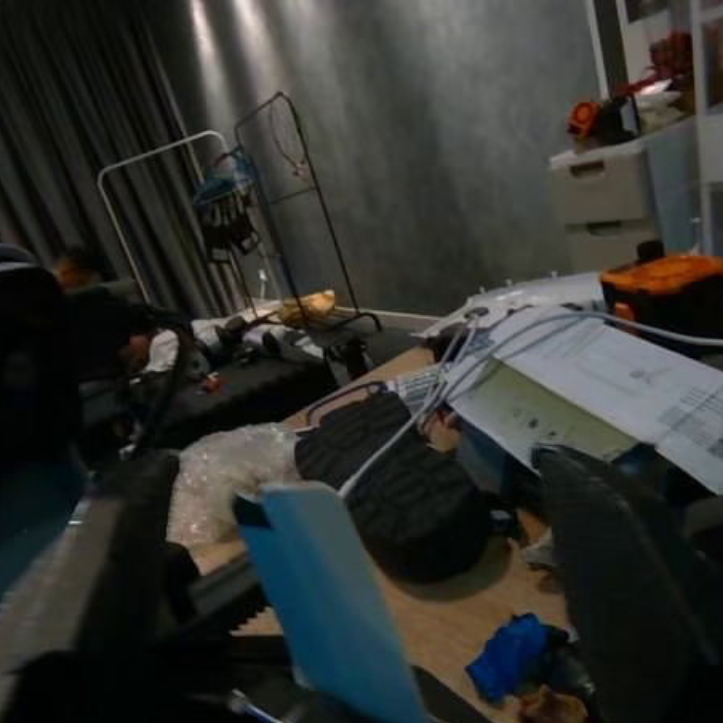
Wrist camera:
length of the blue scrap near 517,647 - 4.7 centimetres
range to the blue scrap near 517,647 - 31.3 centimetres
